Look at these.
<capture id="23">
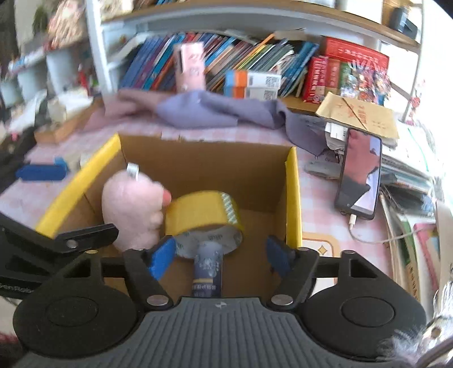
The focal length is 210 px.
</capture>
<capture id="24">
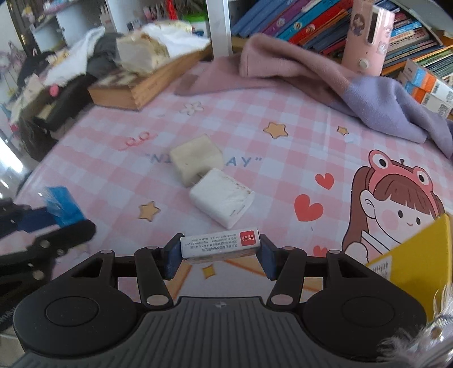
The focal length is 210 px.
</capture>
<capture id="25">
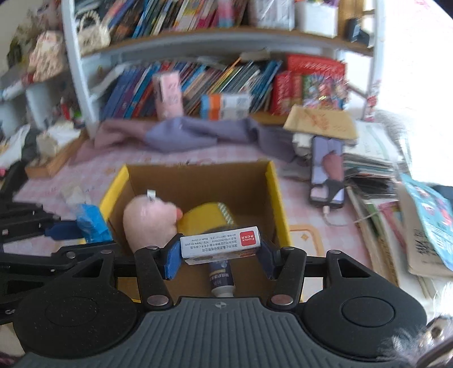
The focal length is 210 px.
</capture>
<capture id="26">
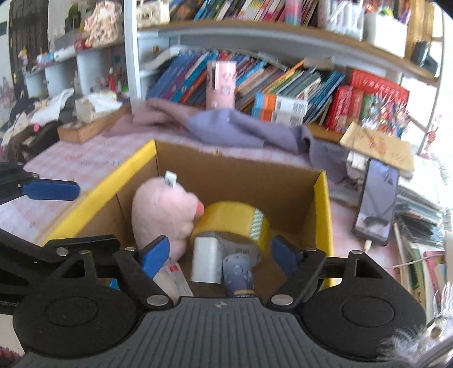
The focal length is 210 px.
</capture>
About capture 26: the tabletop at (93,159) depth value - 19 in
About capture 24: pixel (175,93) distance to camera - 14 in
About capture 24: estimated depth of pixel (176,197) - 9 in
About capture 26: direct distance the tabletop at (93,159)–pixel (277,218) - 18 in
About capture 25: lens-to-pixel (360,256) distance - 12 in
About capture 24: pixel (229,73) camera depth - 13 in
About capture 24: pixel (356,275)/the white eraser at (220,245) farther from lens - the white eraser at (220,245)
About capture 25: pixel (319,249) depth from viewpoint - 13 in
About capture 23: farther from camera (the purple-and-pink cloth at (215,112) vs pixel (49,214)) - the purple-and-pink cloth at (215,112)
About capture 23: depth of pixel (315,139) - 18 in
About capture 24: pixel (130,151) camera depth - 11 in
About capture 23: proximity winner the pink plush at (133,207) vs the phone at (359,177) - the pink plush
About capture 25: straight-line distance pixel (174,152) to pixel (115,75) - 14 in
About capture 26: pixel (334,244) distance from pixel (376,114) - 16 in
